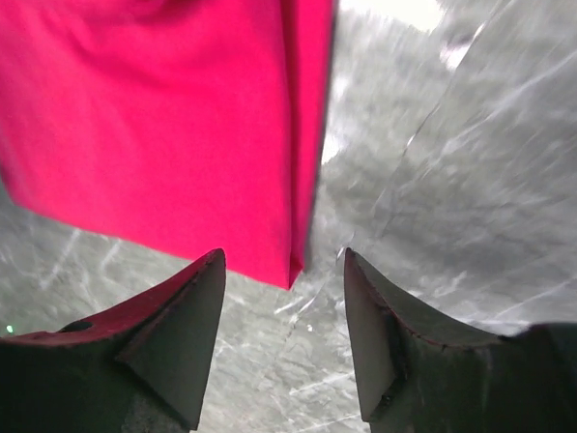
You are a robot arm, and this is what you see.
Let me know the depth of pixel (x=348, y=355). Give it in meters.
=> 0.219 meters
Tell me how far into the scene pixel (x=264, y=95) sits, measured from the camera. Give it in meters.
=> 0.168 meters
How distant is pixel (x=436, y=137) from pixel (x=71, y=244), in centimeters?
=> 26.7 centimeters
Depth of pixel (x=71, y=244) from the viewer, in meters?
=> 0.288 meters
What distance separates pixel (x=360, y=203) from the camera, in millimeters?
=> 182 millimeters
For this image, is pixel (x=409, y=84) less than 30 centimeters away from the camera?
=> yes
